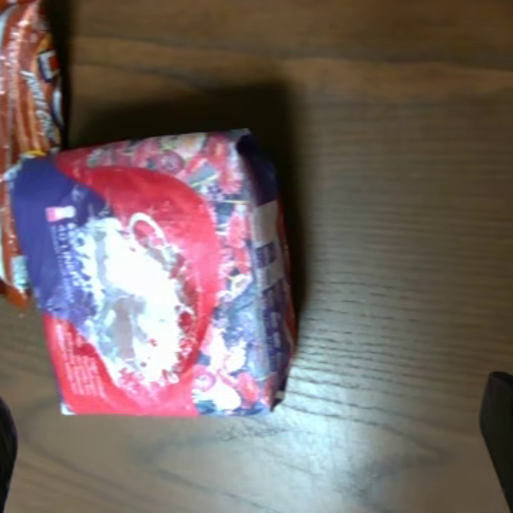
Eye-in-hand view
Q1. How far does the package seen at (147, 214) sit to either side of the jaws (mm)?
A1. Left: 37 mm

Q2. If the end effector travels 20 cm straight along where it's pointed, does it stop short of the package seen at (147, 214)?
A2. No

